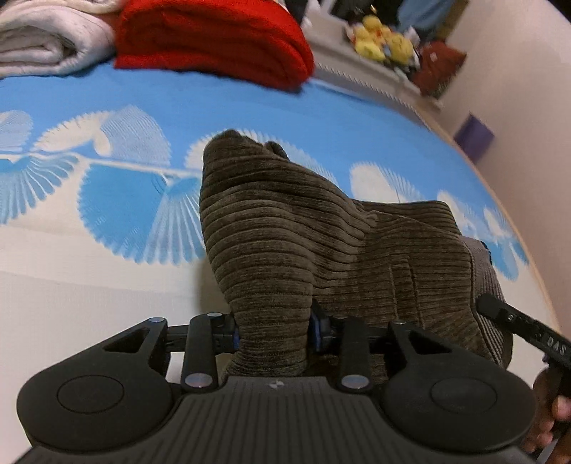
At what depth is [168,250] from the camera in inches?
11.29

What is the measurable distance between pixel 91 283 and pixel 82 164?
20.0cm

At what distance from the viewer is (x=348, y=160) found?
0.557 meters

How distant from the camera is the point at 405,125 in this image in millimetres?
940

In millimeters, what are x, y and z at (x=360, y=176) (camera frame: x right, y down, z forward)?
(169, -132, 533)

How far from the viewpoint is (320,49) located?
3.246ft

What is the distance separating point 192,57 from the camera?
0.556 m

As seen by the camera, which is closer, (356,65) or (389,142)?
(389,142)

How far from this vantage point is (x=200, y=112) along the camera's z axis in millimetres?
478

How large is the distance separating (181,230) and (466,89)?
168.8cm

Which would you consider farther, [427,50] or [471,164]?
[427,50]

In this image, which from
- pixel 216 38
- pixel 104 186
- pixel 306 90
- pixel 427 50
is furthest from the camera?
pixel 427 50

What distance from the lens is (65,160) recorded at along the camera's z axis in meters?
0.297

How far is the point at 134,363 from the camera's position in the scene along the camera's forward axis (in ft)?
0.209

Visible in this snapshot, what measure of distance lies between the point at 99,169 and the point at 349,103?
0.820 m

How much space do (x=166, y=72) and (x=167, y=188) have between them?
450 mm

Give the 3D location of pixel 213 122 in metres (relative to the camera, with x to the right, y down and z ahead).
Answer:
(-0.128, -0.225, 0.472)
